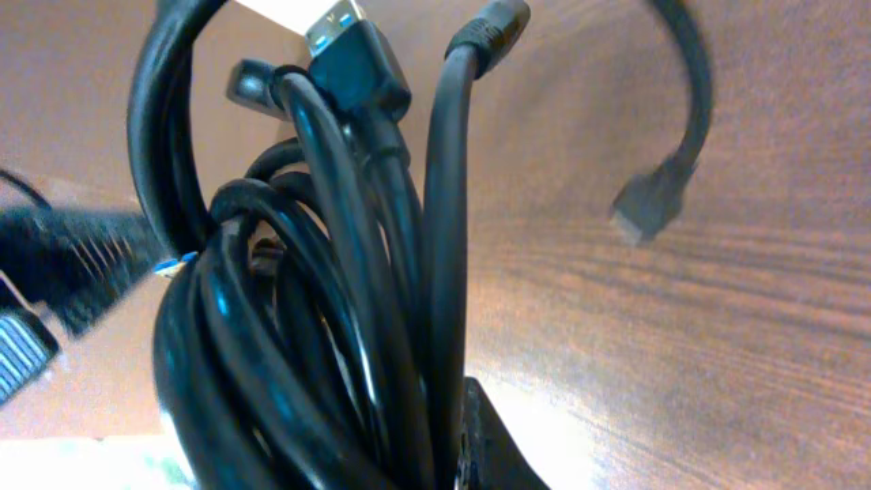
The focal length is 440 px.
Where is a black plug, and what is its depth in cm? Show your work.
Pixel: (648, 203)
Edge pixels: (621, 228), (687, 166)
Apparent size = sqrt((687 - 621)^2 + (228 - 166)^2) = 91 px
Physical size: about 4.3 cm
Depth = focal length * physical size / apparent size = 440 * 4.3 / 91 = 20.8 cm
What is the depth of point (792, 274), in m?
0.172
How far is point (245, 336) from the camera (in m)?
0.072
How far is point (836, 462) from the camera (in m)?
0.151
